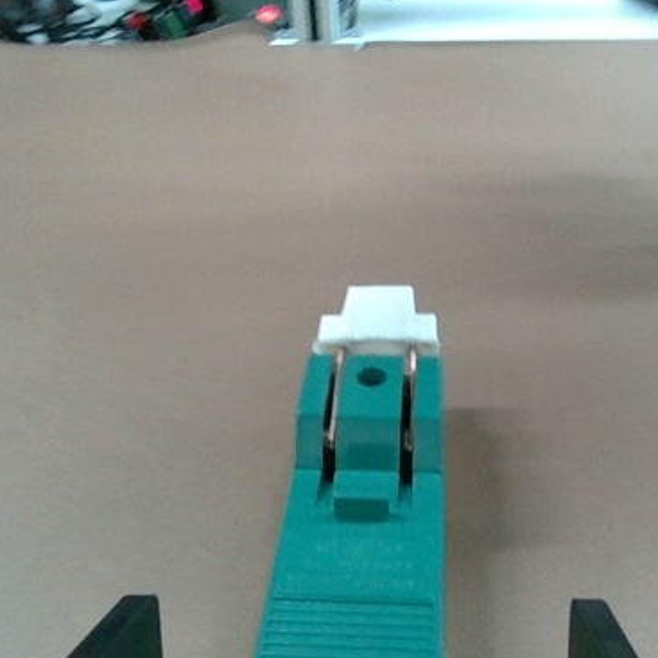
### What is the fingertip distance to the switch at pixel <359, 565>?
About 0.7 in.

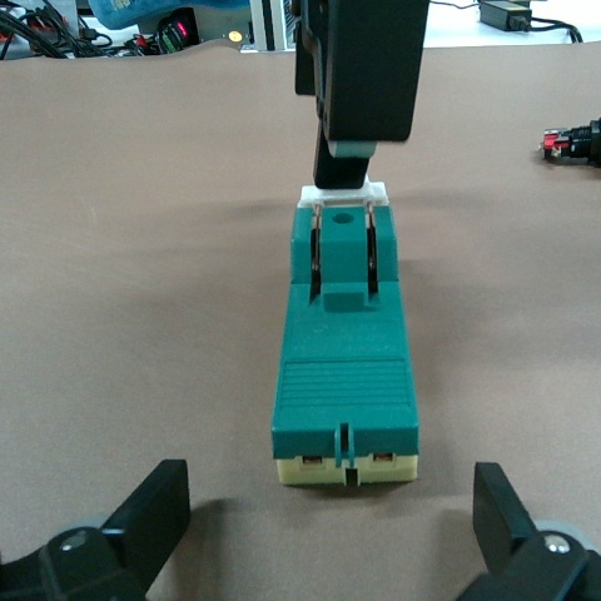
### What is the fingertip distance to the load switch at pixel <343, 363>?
About 1.8 in.

